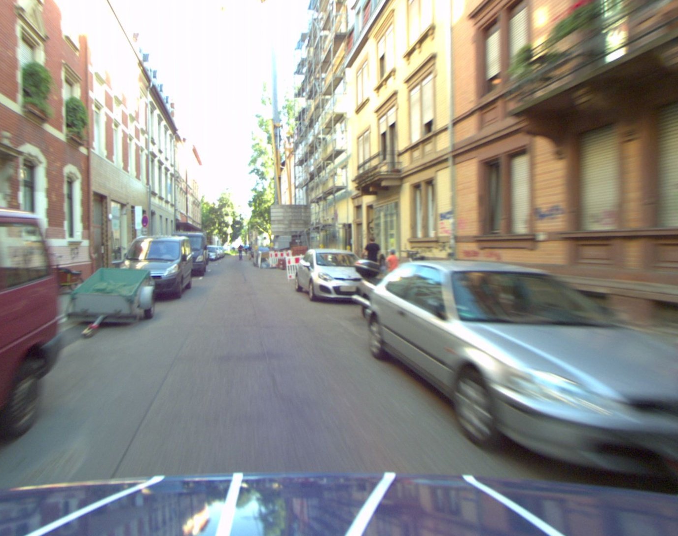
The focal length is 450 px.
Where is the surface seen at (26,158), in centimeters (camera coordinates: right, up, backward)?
(-849, 296, -1054)

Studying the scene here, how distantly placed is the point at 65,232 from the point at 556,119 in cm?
1348

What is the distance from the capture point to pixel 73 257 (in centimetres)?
1378

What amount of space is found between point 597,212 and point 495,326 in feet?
16.6

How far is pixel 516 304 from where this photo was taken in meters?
5.47

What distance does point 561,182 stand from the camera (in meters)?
9.82

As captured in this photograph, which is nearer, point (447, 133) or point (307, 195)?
point (447, 133)

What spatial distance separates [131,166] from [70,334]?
17.8 meters

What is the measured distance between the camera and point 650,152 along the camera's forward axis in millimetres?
7992

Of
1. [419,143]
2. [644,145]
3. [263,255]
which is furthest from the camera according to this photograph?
[263,255]

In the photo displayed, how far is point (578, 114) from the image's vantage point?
30.3 ft

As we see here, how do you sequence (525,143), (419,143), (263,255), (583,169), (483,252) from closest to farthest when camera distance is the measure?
1. (583,169)
2. (525,143)
3. (483,252)
4. (419,143)
5. (263,255)

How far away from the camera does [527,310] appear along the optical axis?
5.65 metres

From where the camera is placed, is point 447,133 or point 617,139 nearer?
point 617,139

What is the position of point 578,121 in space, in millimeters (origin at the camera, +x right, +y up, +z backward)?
(4146, 2687, -9249)

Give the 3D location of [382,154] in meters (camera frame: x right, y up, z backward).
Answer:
(1.63, 4.95, -20.27)

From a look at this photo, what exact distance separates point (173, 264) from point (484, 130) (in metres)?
9.12

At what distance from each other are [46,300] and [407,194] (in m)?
14.8

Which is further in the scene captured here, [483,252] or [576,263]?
[483,252]

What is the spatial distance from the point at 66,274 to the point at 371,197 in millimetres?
14008

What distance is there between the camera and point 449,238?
1433 centimetres

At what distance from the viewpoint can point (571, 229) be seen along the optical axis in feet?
31.4

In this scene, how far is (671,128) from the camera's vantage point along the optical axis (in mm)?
7865
